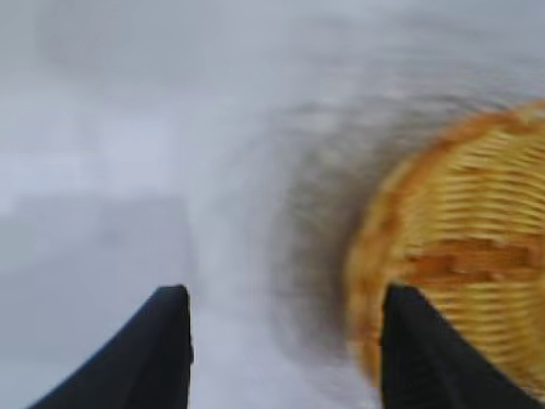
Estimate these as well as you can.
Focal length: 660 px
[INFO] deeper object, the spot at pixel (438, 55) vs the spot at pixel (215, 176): The spot at pixel (438, 55).
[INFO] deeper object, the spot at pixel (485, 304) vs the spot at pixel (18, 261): The spot at pixel (485, 304).
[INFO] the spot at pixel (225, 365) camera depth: 9 in.
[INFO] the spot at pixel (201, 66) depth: 8 in.
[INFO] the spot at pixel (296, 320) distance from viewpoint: 10 in.
